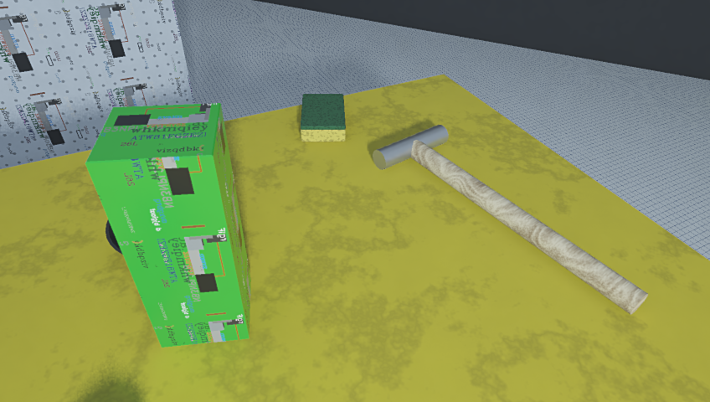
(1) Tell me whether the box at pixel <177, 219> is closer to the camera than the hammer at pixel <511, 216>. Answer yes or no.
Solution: yes
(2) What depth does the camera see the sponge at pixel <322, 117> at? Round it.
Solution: around 65 centimeters
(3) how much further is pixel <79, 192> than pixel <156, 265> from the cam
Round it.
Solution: around 22 centimeters
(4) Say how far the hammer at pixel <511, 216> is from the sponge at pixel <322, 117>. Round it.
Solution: around 29 centimeters
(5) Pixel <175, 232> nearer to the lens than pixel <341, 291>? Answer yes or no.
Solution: yes
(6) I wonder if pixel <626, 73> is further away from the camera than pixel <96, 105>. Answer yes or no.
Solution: yes
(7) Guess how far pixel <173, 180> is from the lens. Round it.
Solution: around 30 centimeters
